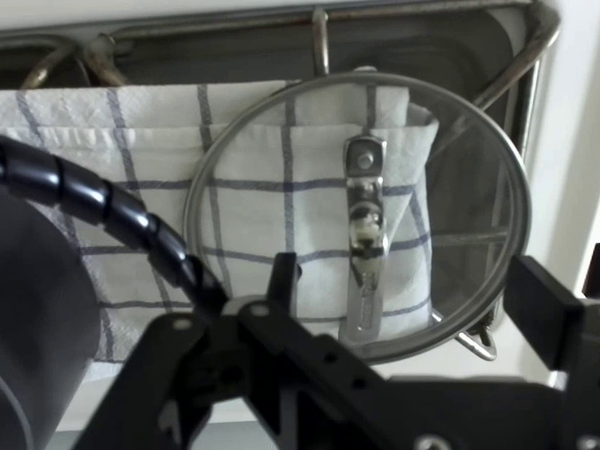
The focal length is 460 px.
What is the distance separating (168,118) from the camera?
21.3 centimetres

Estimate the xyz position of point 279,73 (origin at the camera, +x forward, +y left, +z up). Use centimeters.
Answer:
(22.3, 1.0, 7.4)

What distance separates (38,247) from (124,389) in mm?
156

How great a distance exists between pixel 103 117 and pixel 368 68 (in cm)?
12.6

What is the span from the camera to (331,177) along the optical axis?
21.1 centimetres

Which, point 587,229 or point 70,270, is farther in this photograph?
point 587,229

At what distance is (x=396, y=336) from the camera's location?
25.9cm

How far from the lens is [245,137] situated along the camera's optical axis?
0.694ft

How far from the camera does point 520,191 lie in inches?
8.34

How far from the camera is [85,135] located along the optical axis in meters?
0.216

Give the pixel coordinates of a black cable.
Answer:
(95,194)

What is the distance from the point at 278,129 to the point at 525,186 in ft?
0.384

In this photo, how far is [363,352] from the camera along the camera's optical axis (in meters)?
0.263

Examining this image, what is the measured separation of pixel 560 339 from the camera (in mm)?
127

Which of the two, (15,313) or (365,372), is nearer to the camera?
(365,372)

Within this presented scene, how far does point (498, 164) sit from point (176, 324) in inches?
6.52

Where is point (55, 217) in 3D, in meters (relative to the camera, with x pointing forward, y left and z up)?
(0.232, 0.121, 0.004)

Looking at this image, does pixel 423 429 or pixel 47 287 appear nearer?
pixel 423 429
